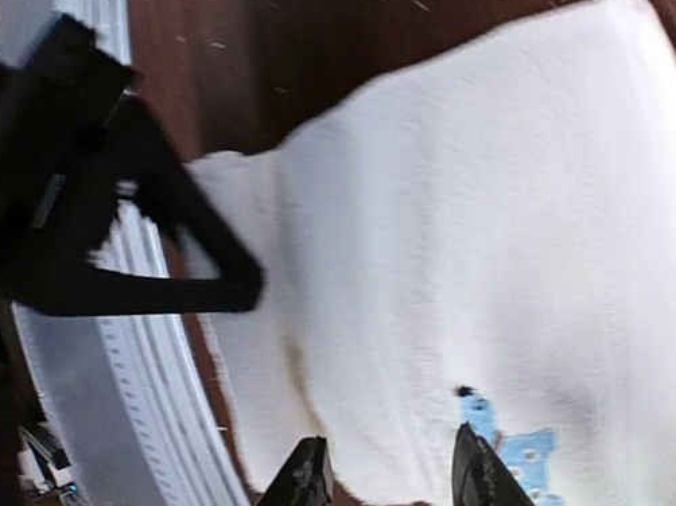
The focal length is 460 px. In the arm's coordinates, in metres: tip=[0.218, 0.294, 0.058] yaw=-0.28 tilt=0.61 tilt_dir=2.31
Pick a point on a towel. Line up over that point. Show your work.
Towel: pixel (490, 242)
Where the gripper would land: (465, 384)
Gap right in the picture ≈ 0.007 m
Gap up in the picture ≈ 0.042 m
Picture right, in the arm's axes = (cos(yaw), sin(yaw)) = (cos(-0.28), sin(-0.28)) = (0.961, -0.276)
Picture up, in the arm's axes = (-sin(yaw), cos(yaw)) = (0.276, 0.961)
Move = gap right × picture right + gap up × picture up = 0.007 × (0.961, -0.276) + 0.042 × (0.276, 0.961) = (0.018, 0.038) m
Target = tip + move = (0.218, 0.294) + (0.018, 0.038) = (0.236, 0.332) m
Length of the move = √(0.018² + 0.038²) = 0.042 m
Lined up already (within 0.02 m)? 0.042 ≥ 0.02, so no
